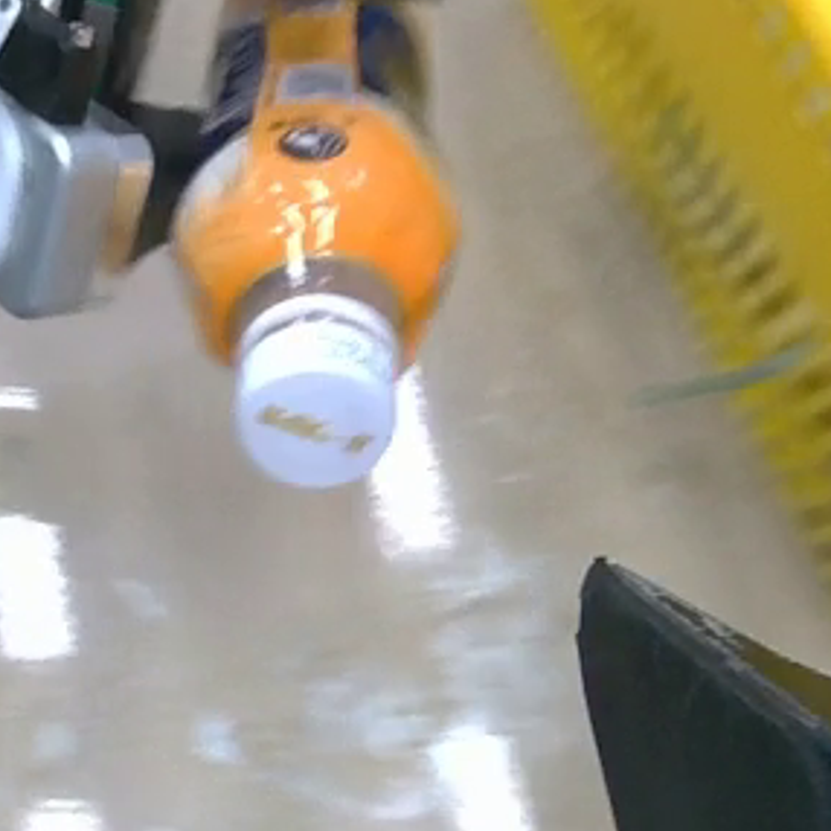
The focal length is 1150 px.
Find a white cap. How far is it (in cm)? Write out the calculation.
Pixel: (315, 405)
Opposite edges: (318, 294), (318, 486)
Apparent size = 486 - 294 = 192 px
Physical size ≈ 3.6 cm
Distance = focal length × physical size / apparent size = 1150 × 3.6 / 192 = 21.6 cm
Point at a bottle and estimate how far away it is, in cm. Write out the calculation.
Pixel: (315, 239)
Opposite edges: (181, 202), (450, 264)
Apparent size = √((450 - 181)² + (264 - 202)²) = 276 px
Physical size ≈ 5.8 cm
Distance = focal length × physical size / apparent size = 1150 × 5.8 / 276 = 24.2 cm
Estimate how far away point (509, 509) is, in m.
0.51
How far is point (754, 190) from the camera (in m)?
0.41
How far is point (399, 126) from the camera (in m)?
0.25
